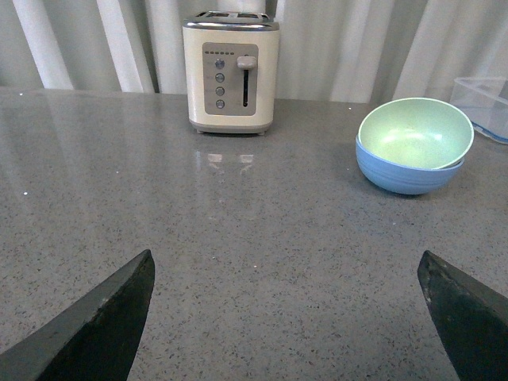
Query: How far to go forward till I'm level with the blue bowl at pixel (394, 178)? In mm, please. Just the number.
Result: 275
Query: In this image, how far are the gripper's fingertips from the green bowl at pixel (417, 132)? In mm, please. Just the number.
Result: 428
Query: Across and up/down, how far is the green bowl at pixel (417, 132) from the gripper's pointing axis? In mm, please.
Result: right 225; down 78
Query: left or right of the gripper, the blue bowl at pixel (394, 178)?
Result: right
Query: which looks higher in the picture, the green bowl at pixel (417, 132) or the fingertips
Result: the green bowl at pixel (417, 132)
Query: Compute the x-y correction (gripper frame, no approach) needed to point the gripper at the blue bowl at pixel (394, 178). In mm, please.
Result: right 167; down 109
